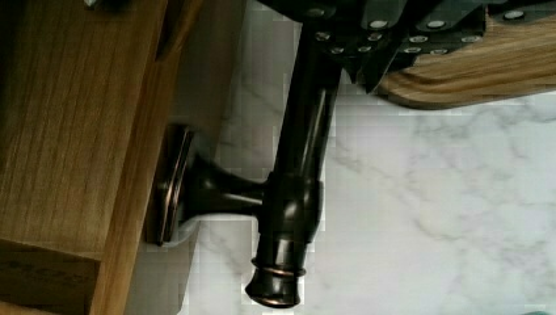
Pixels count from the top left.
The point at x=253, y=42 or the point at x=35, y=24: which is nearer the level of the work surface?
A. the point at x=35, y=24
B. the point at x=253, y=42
B
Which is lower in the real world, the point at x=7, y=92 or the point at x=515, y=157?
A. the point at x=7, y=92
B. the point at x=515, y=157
B
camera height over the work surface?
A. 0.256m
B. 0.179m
A
